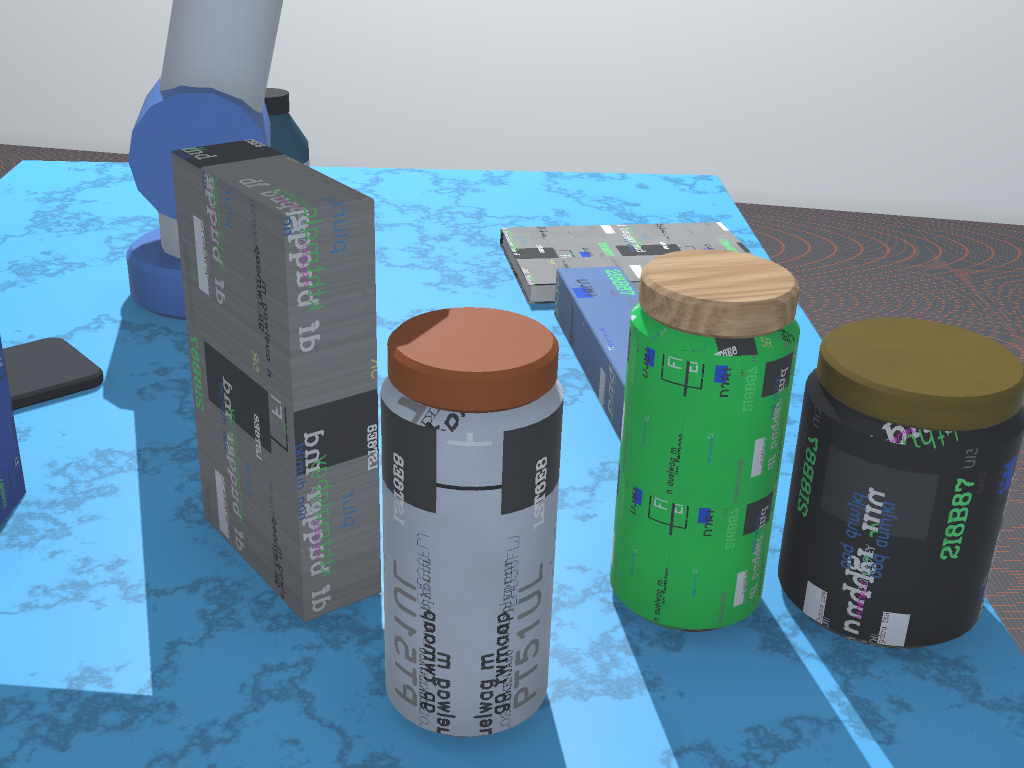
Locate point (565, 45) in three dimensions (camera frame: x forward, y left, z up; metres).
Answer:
(3.552, -0.155, 0.978)

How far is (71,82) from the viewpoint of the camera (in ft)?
12.64

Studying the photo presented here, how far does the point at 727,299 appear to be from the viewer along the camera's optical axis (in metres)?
0.46

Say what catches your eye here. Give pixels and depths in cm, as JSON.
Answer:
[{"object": "jar", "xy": [901, 480], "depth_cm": 48.1}]

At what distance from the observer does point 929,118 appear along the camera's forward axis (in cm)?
347.0

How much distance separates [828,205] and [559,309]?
2.98 m

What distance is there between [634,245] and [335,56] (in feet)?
9.68

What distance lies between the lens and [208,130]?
764 mm

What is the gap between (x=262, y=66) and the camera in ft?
2.56

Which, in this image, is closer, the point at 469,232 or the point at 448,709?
the point at 448,709

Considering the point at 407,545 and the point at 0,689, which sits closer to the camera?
the point at 407,545

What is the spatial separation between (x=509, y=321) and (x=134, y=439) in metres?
0.31

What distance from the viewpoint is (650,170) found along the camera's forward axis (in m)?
3.67

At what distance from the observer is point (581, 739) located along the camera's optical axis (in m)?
0.47

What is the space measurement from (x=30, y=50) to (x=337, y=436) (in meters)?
3.78

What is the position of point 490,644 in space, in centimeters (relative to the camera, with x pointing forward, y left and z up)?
(43.9, 0.8, -9.3)

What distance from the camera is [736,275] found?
48.5 cm

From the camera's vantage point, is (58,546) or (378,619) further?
(58,546)
